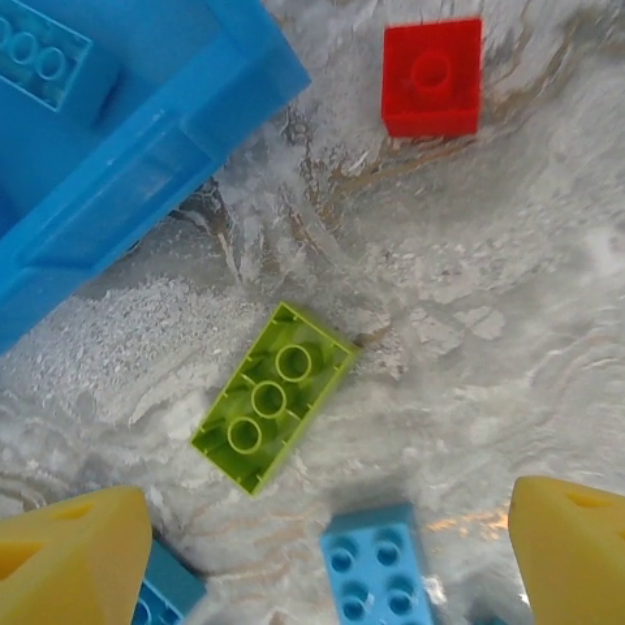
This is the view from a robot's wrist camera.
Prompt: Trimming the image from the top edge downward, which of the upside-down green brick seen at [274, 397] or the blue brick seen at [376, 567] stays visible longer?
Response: The blue brick

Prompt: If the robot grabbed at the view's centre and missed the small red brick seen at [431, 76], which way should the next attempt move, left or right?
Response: Right

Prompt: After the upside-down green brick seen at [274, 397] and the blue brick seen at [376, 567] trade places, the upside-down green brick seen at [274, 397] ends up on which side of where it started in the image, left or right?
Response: Right

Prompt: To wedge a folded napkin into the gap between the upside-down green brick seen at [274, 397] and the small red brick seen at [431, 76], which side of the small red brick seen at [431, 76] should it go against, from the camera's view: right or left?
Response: Left

